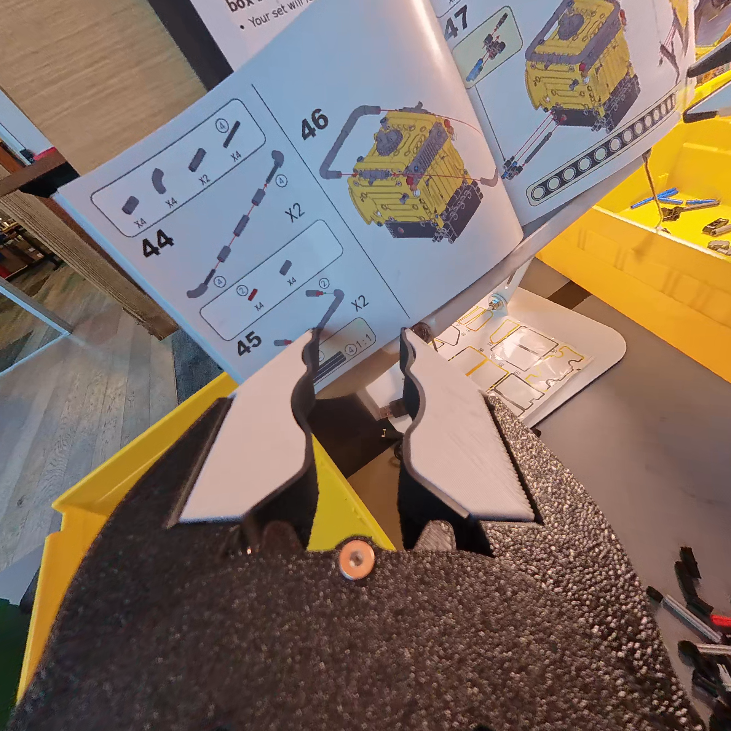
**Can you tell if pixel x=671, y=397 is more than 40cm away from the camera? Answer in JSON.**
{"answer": false}

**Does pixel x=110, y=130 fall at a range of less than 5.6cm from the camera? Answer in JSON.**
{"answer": false}

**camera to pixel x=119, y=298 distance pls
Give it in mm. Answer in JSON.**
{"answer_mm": 1939}

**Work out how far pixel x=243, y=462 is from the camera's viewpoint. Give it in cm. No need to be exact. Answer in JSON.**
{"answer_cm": 7}

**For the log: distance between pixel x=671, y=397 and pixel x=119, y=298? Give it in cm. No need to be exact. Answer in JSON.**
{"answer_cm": 251}

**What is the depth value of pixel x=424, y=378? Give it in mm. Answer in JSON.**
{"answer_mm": 103}

